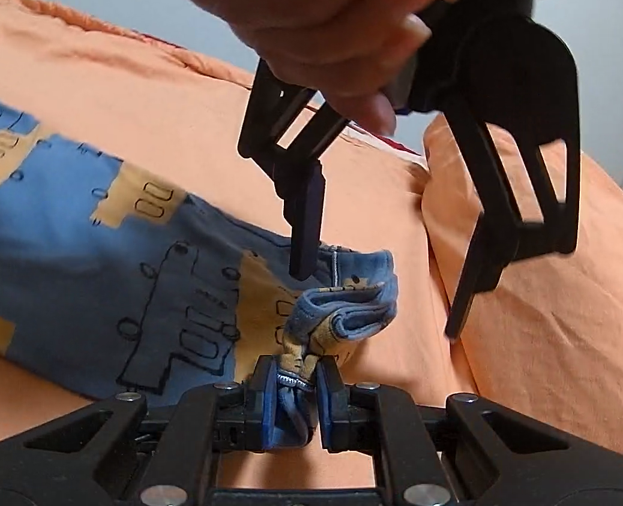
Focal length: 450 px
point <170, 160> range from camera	30.7 cm.
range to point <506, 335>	24.5 cm.
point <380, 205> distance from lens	44.1 cm.
